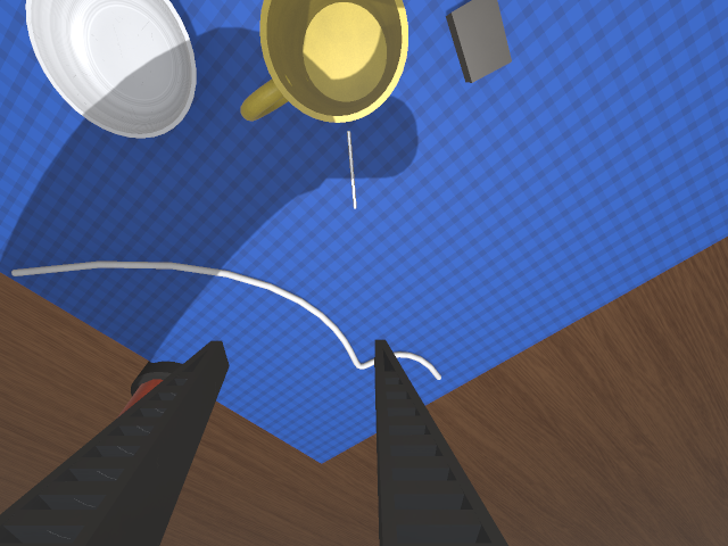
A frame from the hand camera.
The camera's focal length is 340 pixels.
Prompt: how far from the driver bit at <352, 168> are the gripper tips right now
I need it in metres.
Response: 0.216 m

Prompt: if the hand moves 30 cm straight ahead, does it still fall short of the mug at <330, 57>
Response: no

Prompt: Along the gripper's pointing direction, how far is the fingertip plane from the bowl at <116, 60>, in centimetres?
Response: 21.3 cm

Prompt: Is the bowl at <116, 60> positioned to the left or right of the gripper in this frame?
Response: left

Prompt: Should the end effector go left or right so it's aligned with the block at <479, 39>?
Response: right

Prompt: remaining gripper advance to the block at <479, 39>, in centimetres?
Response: 20.1 cm

